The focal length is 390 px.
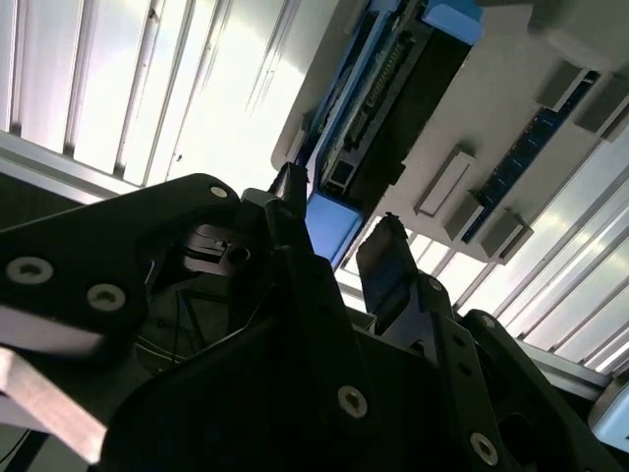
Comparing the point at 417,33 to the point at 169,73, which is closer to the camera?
the point at 417,33

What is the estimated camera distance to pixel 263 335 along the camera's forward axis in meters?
0.079

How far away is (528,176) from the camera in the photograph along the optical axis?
0.963 feet

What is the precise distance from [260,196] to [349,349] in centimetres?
6.6

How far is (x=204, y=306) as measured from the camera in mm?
1377

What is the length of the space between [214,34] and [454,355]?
0.255m

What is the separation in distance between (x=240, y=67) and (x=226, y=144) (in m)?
0.057

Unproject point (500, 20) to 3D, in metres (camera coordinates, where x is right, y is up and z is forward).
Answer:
(0.118, 0.134, 0.242)

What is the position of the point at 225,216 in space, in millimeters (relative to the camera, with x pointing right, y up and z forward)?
(-23, 5, 103)

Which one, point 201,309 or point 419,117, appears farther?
point 201,309

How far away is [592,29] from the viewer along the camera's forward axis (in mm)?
123

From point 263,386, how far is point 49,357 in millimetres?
34

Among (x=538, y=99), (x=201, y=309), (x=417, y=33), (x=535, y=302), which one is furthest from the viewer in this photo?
(x=201, y=309)

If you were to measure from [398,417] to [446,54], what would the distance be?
10.4 centimetres

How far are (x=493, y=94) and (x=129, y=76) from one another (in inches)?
9.99

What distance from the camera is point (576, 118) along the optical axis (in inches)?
10.63

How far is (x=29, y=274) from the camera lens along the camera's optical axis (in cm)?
6.1

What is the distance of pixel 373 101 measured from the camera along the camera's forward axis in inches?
5.04

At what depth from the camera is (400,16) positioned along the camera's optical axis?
0.428 feet

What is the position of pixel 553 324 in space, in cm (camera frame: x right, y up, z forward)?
(23.3, -8.7, 37.4)

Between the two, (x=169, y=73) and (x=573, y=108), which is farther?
(x=169, y=73)

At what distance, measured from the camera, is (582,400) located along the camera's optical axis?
424 mm

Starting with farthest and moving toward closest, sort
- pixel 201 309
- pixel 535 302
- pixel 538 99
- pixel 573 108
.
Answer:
pixel 201 309 → pixel 535 302 → pixel 538 99 → pixel 573 108
